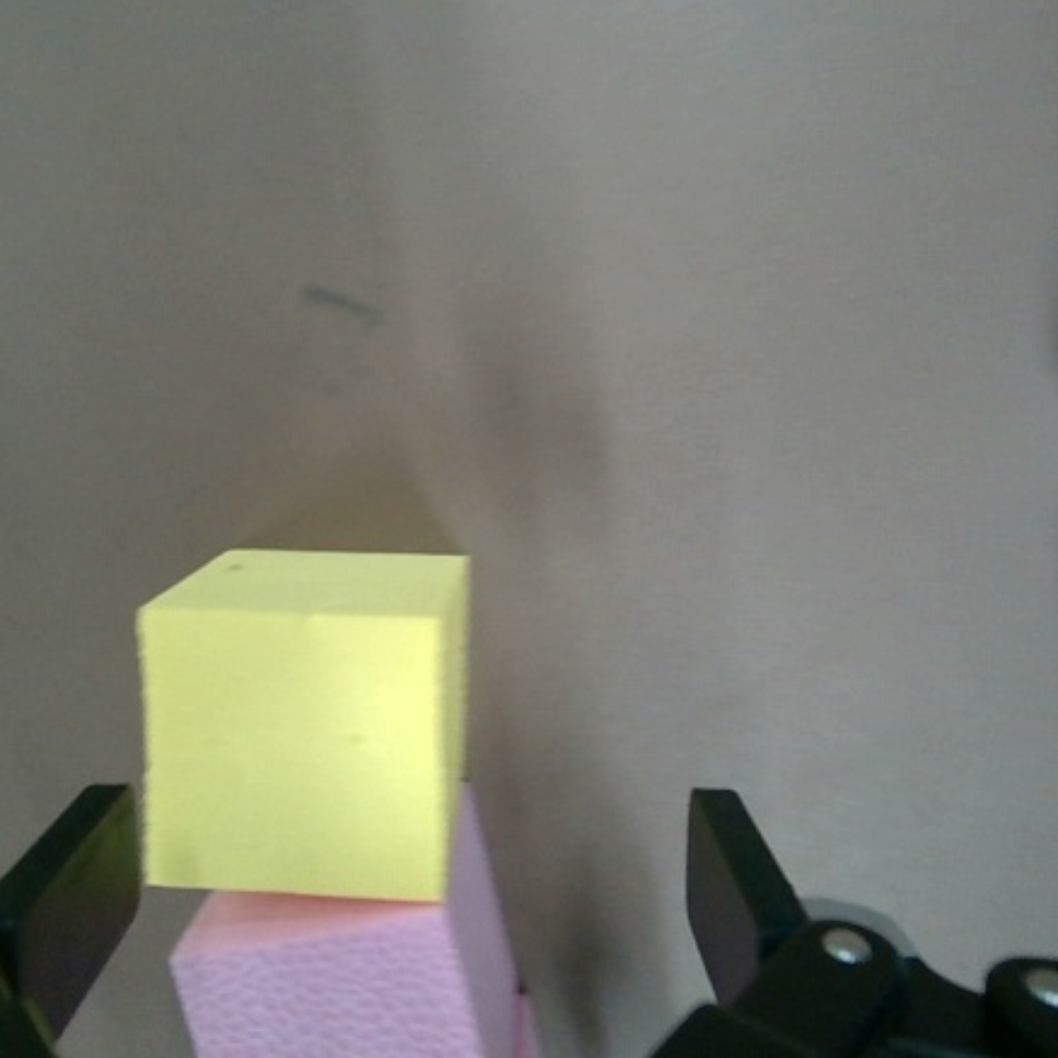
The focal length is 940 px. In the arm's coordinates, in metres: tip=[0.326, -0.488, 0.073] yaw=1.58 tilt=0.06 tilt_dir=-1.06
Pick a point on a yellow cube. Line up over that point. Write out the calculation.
Yellow cube: at (307, 723)
Where the gripper would land: (427, 781)
Offset right in the image ≈ -0.024 m
Offset up in the image ≈ 0.012 m
Image right, in the arm's axes = (cos(yaw), sin(yaw)) = (cos(1.58), sin(1.58)) = (-0.009, 1.000)
Image up, in the arm's axes = (-sin(yaw), cos(yaw)) = (-1.000, -0.009)
Move = offset right × image right + offset up × image up = -0.024 × (-0.009, 1.000) + 0.012 × (-1.000, -0.009) = (-0.012, -0.024) m
Goal = tip + move = (0.326, -0.488) + (-0.012, -0.024) = (0.314, -0.512) m
Distance to move = √((-0.012)² + (-0.024)²) = 0.027 m
Already lined up (within 0.02 m)? 0.027 ≥ 0.02, so no
